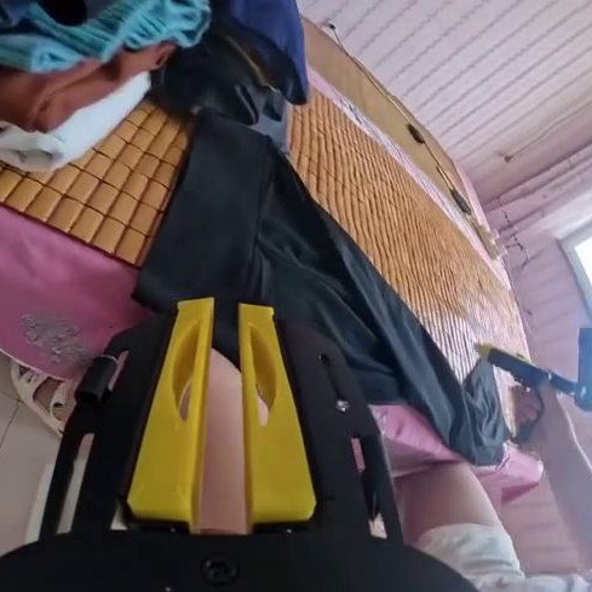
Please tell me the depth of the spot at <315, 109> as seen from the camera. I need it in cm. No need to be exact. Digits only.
85
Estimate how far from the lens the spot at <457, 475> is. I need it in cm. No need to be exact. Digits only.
63
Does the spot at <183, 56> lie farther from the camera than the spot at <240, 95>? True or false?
false
